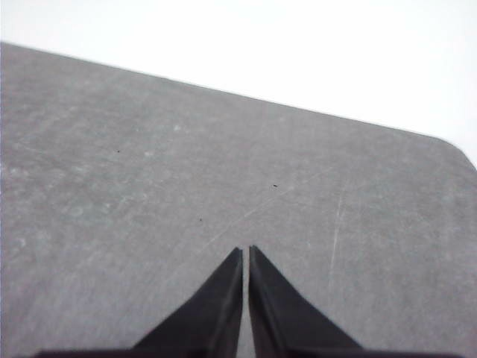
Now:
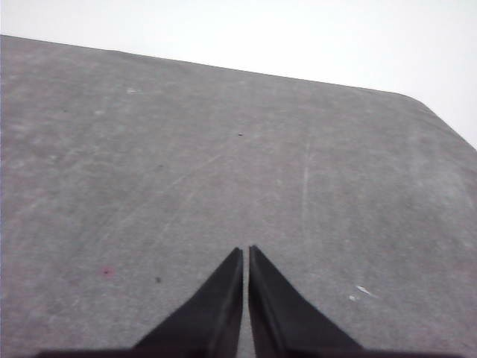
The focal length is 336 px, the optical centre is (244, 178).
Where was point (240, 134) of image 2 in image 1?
[275, 185]
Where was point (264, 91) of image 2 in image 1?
[302, 131]
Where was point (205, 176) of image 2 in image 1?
[240, 234]
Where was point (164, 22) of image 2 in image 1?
[213, 56]
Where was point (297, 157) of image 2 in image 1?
[328, 216]
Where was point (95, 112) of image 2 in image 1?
[145, 154]
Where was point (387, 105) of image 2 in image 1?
[426, 154]
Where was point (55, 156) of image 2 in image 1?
[109, 205]
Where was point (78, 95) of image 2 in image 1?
[130, 133]
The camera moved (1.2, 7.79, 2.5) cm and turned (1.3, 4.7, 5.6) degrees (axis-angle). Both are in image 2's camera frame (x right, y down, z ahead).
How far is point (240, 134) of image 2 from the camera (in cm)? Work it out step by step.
Match in image 1: (275, 185)
Lens distortion: small
Corrected for the turn = (275, 185) rotated by (-1.3, -4.7, -5.6) degrees = (248, 191)
Shift in y = 191 - 134 = 57 px
Pixels from centre = 191 - 178 = 13 px
Depth = (focal length · move down - pixels from centre · move ahead) / shift = (336 · 7.79 - 13 · 2.5) / 57 = (2617.44 - 32.5) / 57 = 2584.94 / 57 = 45.3 cm
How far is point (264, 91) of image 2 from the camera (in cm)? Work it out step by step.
Match in image 1: (302, 131)
Lens distortion: small
Corrected for the turn = (302, 131) rotated by (-1.3, -4.7, -5.6) degrees = (269, 135)
Shift in y = 135 - 91 = 44 px
Pixels from centre = 135 - 178 = -43 px
Depth = (focal length · move down - pixels from centre · move ahead) / shift = (336 · 7.79 - (-43) · 2.5) / 44 = (2617.44 - (-107.5)) / 44 = 2724.94 / 44 = 61.9 cm
